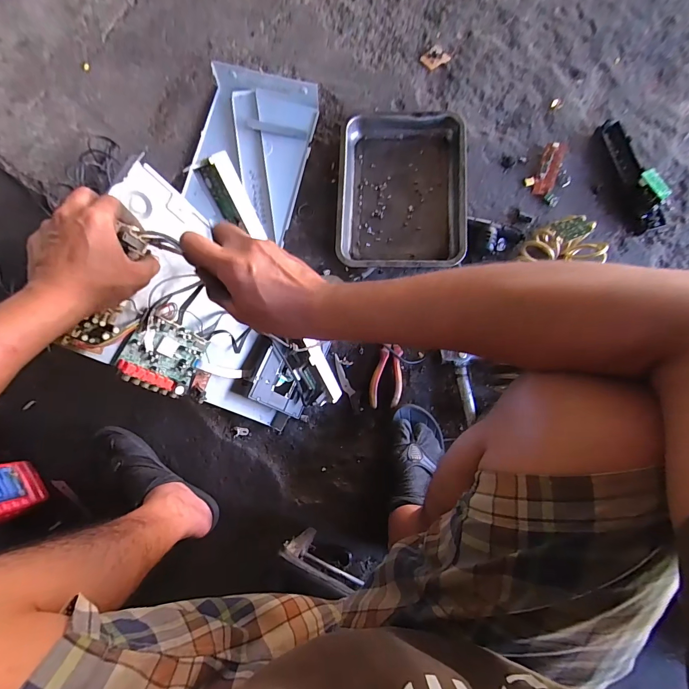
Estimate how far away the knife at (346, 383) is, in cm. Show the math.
Edge pixels: (344, 356), (357, 412)
Real size across the line of sight: about 12.1 cm
Size in the image = sqrt((357 - 344)^2 + (412 - 356)^2) = 57 px
Focal length: about 350 px
Distance from the camera = focal length * real size / size in the image = 350 * 12.1 / 57 = 74.3 cm
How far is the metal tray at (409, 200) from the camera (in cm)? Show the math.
Edge pixels: (401, 113), (401, 268)
Real size across the line of sight: about 33.3 cm
Size in the image = 268 - 113 = 155 px
Distance from the camera = focal length * real size / size in the image = 350 * 33.3 / 155 = 75.2 cm
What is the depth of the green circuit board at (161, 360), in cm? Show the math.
Edge pixels: (125, 343), (197, 373)
Real size across the line of sight: about 11.0 cm
Size in the image = sqrt((197 - 125)^2 + (373 - 343)^2) = 78 px
Distance from the camera = focal length * real size / size in the image = 350 * 11.0 / 78 = 49.4 cm
